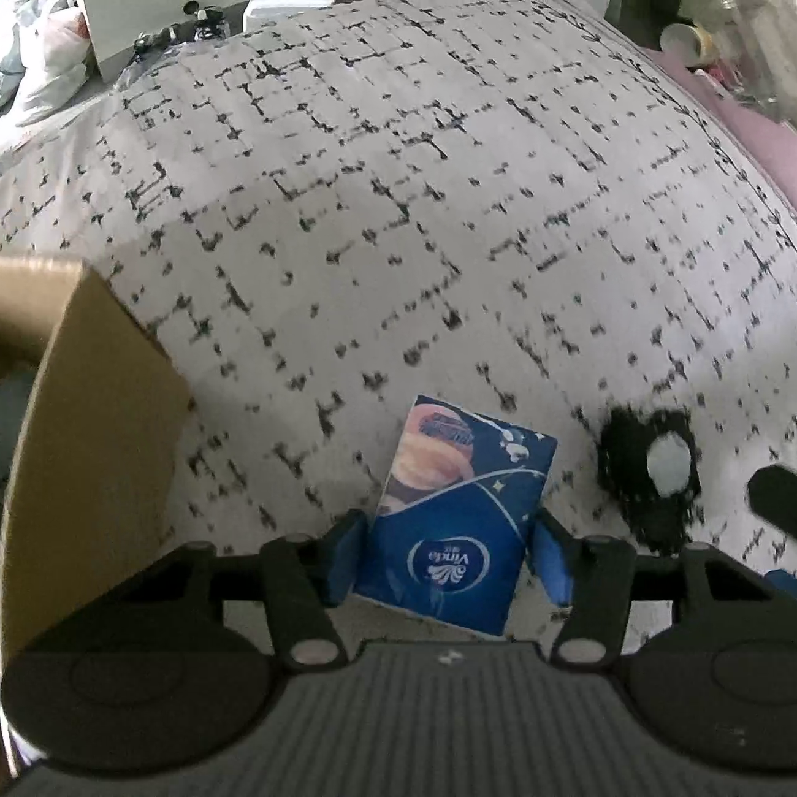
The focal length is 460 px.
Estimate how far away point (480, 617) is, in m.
0.129
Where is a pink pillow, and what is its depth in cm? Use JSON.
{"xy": [791, 159], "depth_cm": 31.5}
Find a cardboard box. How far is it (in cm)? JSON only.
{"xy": [86, 441], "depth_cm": 8.7}
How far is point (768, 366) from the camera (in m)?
0.229
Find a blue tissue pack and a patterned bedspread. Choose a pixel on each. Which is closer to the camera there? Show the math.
Blue tissue pack: at (458, 516), depth ≈ 13.6 cm
Patterned bedspread: at (453, 245), depth ≈ 20.3 cm
Comparison: 13.6 < 20.3
Closer: blue tissue pack
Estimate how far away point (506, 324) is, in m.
0.198
